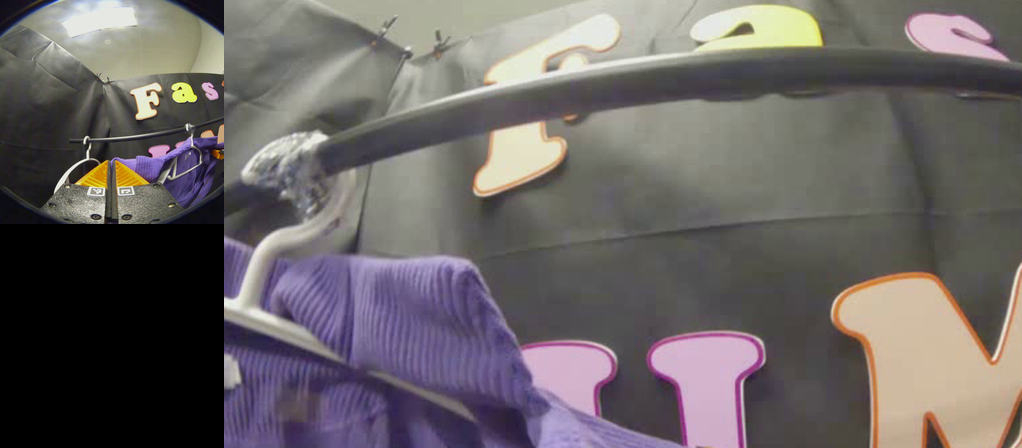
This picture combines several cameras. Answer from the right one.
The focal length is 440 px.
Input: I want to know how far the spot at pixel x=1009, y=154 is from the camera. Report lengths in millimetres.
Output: approximately 393 millimetres
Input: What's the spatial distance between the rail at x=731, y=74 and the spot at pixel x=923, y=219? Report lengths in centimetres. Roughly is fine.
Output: approximately 40 centimetres
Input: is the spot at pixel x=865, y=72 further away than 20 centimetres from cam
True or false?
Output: false
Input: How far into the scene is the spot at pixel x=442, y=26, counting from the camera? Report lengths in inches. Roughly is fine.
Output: approximately 39 inches
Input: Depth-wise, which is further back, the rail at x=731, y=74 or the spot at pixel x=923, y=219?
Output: the spot at pixel x=923, y=219
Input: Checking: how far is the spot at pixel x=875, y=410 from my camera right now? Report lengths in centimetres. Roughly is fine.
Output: approximately 33 centimetres
